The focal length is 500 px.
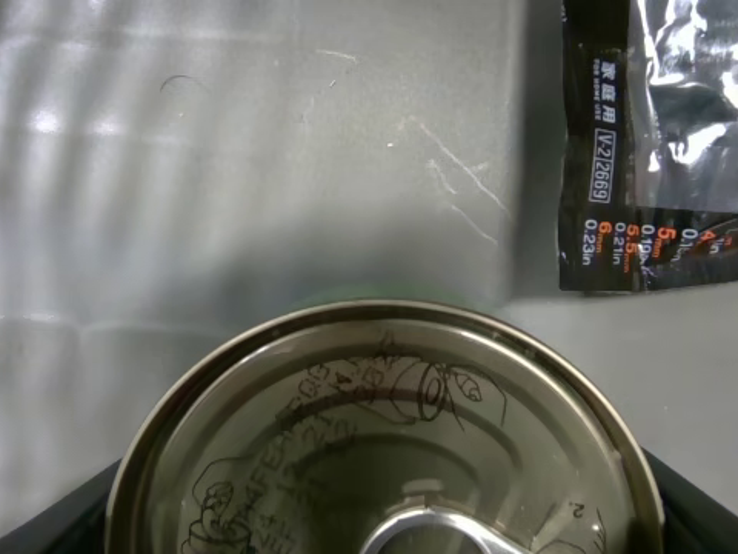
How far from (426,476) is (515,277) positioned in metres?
0.044

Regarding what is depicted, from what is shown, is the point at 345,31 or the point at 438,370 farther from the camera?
the point at 345,31

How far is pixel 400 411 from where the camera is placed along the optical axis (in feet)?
0.218

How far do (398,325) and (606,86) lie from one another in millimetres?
52

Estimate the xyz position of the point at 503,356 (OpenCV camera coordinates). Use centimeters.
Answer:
(1.7, 1.0, 6.4)

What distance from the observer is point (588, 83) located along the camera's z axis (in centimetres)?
7.8

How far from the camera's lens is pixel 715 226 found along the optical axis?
0.081 m

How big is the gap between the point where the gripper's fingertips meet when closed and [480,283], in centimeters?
3.8

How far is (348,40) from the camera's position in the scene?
3.69 inches

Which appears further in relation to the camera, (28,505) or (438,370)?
(28,505)

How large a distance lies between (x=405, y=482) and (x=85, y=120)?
0.288 ft

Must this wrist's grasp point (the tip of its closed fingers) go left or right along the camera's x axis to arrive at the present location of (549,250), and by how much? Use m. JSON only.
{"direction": "right", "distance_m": 0.032}

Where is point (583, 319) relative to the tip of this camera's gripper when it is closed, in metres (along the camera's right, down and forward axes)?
(0.039, -0.026, 0.000)

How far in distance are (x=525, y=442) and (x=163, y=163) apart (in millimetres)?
81

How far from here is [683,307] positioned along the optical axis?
0.310ft

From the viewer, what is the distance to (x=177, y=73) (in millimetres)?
96

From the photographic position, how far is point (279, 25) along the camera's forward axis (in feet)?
0.309

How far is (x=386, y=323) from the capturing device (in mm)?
64

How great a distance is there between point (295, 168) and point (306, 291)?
24 mm

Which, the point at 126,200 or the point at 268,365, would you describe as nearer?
the point at 268,365

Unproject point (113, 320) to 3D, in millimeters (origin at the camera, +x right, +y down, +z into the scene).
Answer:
(-50, 9, 99)

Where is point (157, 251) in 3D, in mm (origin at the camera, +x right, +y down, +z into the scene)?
(-41, -5, 98)

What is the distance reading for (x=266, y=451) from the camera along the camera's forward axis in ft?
0.222

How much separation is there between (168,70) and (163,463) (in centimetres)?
7.1
